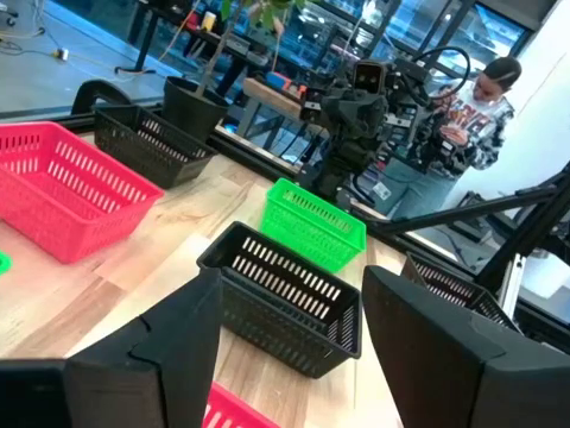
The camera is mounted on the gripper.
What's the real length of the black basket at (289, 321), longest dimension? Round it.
6 in
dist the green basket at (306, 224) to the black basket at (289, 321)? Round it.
8 in
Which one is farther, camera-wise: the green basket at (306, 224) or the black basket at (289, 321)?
The green basket
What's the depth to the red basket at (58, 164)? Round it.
16 in
